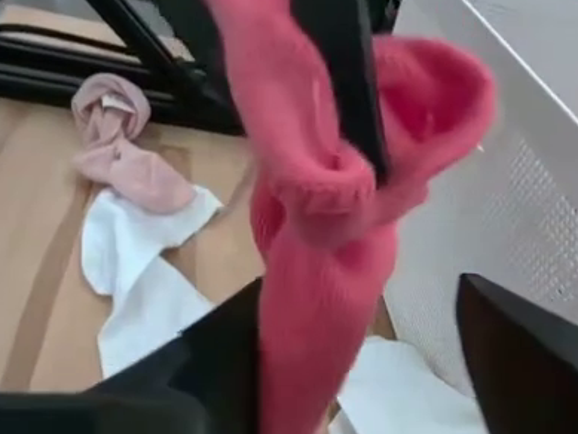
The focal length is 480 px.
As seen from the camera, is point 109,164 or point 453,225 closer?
point 453,225

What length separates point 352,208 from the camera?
64 mm

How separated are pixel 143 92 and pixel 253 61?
0.44m

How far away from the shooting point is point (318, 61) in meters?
0.07

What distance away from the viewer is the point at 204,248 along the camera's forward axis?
38.1 cm

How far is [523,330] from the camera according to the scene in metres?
0.07

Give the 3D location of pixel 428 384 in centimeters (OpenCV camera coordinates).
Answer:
(8.5, 10.1, 28.6)

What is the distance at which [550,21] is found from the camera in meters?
0.40

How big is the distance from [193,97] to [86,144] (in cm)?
10.7

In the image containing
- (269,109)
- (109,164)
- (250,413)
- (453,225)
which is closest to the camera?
(269,109)

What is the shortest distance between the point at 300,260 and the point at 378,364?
24.8 cm

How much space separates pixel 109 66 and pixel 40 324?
10.87 inches

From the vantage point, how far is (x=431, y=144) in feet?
0.27

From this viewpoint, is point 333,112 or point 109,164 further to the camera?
point 109,164

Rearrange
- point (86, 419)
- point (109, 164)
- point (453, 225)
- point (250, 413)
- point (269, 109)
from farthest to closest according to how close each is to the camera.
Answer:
1. point (109, 164)
2. point (453, 225)
3. point (250, 413)
4. point (269, 109)
5. point (86, 419)

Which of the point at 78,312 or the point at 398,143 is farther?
the point at 78,312

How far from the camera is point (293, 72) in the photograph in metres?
0.07

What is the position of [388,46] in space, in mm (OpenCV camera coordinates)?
(18, -31, 85)

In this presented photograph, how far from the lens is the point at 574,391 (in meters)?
0.06

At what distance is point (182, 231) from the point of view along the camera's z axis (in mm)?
370

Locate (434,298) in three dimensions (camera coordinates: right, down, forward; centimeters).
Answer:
(9.4, 5.2, 30.4)

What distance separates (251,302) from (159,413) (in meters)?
0.04

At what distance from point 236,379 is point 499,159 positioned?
21.2 centimetres
